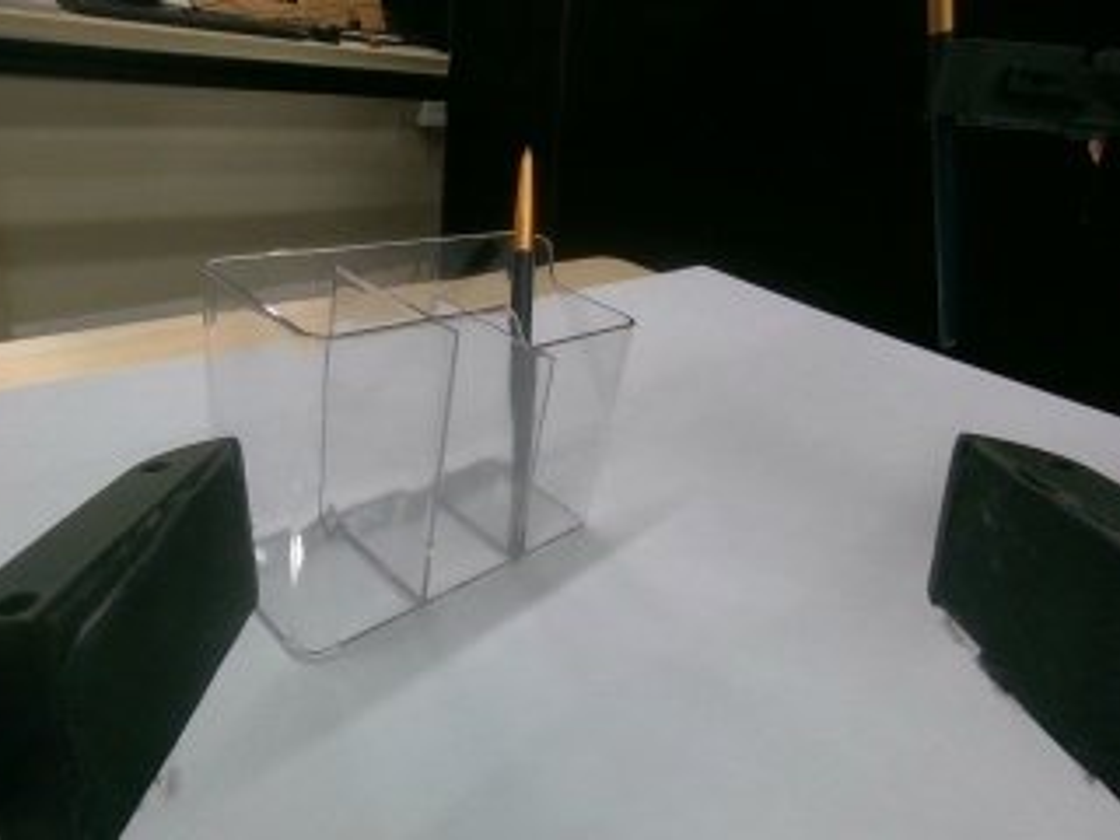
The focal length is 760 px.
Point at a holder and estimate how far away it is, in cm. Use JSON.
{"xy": [418, 425], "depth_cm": 20.1}
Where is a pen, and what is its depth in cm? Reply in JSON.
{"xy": [943, 148], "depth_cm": 25.8}
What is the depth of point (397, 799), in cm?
18.2
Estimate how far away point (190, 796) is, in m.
0.17
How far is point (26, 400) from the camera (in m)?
0.32
